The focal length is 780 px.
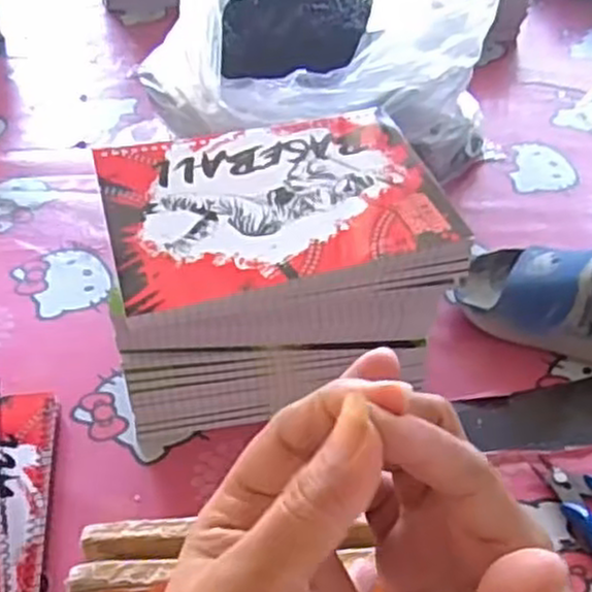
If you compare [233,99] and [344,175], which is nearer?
[344,175]

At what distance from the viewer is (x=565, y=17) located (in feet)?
3.458

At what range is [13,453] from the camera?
1.636 feet

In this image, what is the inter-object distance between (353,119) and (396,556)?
1.099ft

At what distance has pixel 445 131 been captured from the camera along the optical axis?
679 mm

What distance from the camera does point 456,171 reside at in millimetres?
712

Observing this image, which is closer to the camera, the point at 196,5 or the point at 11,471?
the point at 11,471

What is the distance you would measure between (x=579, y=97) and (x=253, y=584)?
75.4 cm

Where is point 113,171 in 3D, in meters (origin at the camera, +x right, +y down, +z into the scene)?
(-0.114, -0.078, 0.489)

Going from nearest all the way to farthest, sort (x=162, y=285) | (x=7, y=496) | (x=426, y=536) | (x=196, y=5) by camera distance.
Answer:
1. (x=426, y=536)
2. (x=162, y=285)
3. (x=7, y=496)
4. (x=196, y=5)

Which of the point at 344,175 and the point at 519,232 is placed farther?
the point at 519,232

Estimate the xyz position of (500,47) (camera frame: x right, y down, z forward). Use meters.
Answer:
(0.237, -0.288, 0.917)

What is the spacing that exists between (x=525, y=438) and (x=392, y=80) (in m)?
0.290

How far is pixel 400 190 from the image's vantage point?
1.560ft

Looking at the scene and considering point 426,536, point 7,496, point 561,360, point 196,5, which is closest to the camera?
point 426,536

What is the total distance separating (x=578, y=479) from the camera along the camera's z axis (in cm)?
48.3

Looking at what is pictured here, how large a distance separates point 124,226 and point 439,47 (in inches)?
12.51

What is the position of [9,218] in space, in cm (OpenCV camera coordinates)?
(-25.8, -7.0, 70.3)

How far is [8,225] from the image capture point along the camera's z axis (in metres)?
0.697

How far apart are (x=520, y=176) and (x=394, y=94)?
0.173 m

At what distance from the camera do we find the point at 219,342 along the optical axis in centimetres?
49.6

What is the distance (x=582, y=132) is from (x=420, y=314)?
40.6 centimetres

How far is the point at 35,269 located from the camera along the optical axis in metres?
0.650
